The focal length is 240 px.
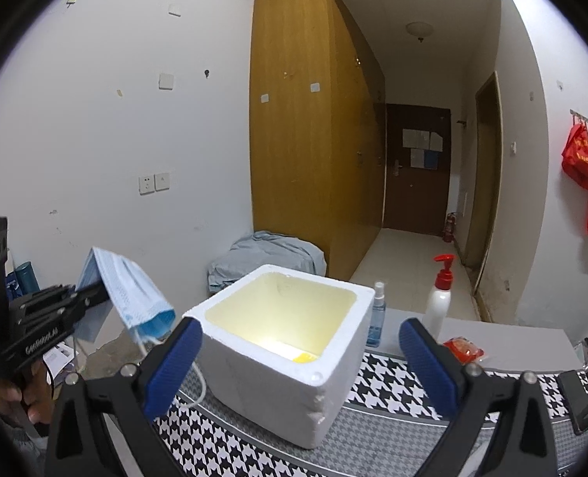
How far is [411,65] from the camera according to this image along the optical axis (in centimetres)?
248.7

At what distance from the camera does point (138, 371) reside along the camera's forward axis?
0.063 m

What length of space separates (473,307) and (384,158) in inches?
98.58

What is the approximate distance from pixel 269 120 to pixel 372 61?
6.236 ft

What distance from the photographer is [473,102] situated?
187.2 cm

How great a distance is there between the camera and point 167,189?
1.061 m

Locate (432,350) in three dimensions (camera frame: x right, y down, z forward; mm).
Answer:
(55, 44, 76)

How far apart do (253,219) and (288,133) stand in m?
0.667

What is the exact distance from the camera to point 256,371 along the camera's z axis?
0.191 m

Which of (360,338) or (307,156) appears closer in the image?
(360,338)

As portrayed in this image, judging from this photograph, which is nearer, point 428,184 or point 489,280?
point 489,280

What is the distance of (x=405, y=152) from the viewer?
3.251m

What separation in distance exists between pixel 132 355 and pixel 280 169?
4.641ft

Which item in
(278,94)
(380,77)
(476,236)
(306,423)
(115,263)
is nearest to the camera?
(115,263)

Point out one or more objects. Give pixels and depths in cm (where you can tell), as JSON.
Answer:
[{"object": "masks", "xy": [132, 293], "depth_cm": 13.8}, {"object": "red-capped pump bottle", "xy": [440, 297], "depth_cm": 30.1}, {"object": "red packet", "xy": [464, 348], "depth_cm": 32.2}, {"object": "box", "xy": [284, 375], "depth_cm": 17.2}, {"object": "phone", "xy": [578, 402]}, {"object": "houndstooth cloth", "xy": [389, 390], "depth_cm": 29.5}]

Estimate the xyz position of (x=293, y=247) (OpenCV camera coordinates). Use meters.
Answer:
(-0.002, 0.053, 1.479)

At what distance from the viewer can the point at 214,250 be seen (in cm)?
142.5

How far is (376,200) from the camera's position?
292.4 cm
